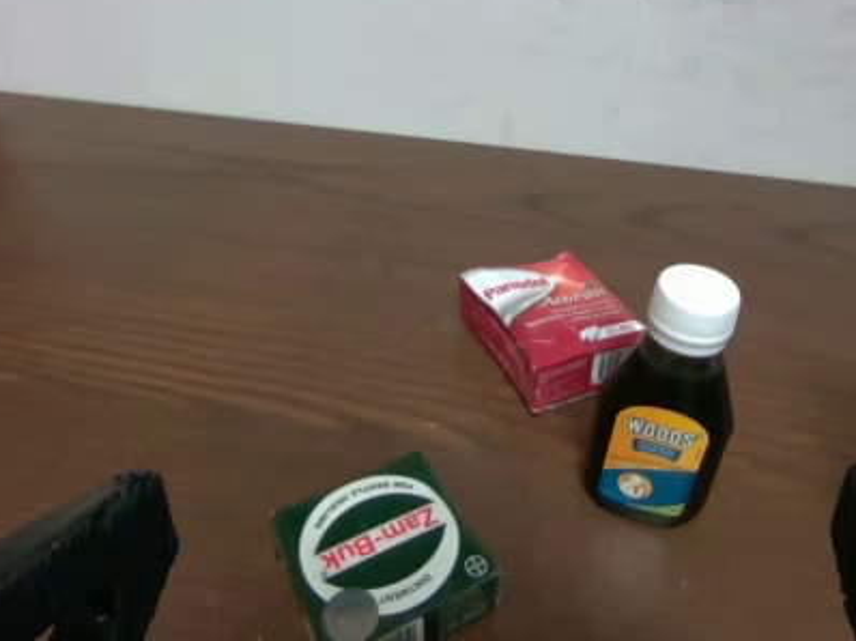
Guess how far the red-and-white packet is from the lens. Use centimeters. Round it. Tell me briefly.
Its depth is about 35 cm.
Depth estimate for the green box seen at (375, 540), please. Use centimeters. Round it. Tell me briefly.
The camera is 25 cm from the green box.
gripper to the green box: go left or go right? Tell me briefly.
I'm going with left.
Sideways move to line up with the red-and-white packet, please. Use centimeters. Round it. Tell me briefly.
About 3 cm to the right.
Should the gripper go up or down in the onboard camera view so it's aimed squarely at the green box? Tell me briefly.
Move the hand down.
